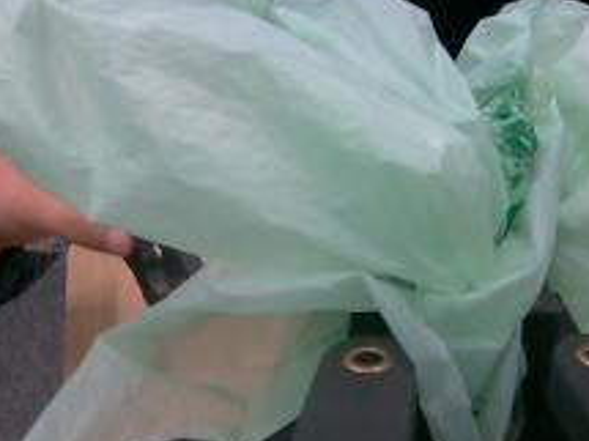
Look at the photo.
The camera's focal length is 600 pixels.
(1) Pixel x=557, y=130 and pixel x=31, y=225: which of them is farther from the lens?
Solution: Of the two, pixel x=557, y=130 and pixel x=31, y=225, the farther is pixel x=31, y=225.
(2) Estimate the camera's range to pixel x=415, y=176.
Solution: The camera sees pixel x=415, y=176 at a depth of 8.1 centimetres.
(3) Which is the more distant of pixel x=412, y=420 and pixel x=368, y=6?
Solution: Of pixel x=412, y=420 and pixel x=368, y=6, the camera is farther from pixel x=368, y=6.
